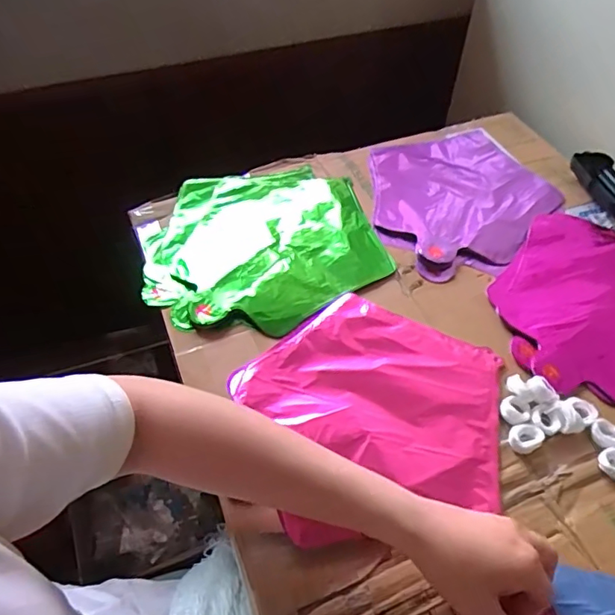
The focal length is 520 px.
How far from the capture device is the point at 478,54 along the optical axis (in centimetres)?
102.1

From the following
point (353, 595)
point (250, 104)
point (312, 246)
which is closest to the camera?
point (353, 595)

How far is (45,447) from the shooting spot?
0.298 meters

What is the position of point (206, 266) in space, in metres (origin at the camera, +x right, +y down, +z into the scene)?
(-0.116, -0.048, 0.598)

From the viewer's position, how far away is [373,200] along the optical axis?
650 millimetres

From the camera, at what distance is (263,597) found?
39.1 centimetres

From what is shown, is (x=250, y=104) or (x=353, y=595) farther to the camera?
(x=250, y=104)

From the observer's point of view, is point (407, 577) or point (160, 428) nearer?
point (160, 428)

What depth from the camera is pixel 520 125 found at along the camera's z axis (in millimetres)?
777

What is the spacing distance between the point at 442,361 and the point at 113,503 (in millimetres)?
693

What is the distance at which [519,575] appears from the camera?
0.335 meters

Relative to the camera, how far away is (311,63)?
3.092 feet

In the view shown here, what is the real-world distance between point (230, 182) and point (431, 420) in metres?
0.389

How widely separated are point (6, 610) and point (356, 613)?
239 mm

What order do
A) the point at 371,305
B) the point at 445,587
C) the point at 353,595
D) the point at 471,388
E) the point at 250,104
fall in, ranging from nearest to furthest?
1. the point at 445,587
2. the point at 353,595
3. the point at 471,388
4. the point at 371,305
5. the point at 250,104

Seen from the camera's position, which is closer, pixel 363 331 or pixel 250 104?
pixel 363 331

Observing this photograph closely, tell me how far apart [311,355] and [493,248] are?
0.253m

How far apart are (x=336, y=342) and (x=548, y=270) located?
25.6 cm

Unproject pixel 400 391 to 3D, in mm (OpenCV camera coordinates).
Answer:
(85, 76, 481)

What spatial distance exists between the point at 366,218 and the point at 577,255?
24.2cm

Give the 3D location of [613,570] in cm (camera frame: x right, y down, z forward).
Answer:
(22.9, 19.6, 39.9)

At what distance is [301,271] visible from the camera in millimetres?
572

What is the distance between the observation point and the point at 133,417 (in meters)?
0.343
